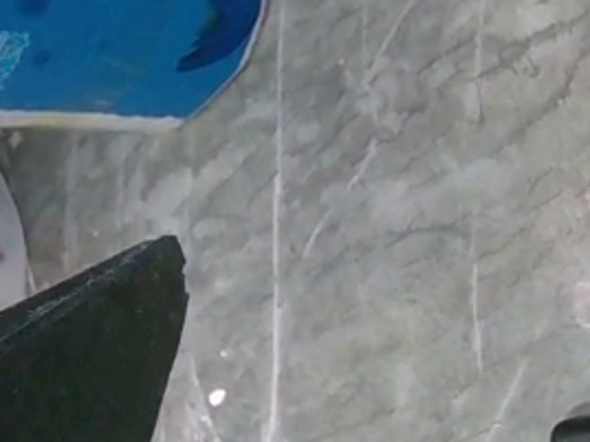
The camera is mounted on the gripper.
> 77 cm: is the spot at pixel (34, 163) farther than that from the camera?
no
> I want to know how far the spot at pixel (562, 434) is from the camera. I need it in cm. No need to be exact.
25 cm
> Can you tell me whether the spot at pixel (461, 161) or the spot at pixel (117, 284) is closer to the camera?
the spot at pixel (117, 284)
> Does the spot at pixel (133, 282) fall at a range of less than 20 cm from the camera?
yes
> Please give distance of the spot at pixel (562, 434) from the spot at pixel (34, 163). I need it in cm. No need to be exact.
25 cm
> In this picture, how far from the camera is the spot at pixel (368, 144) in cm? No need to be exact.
30 cm
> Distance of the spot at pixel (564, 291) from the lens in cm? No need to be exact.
26 cm
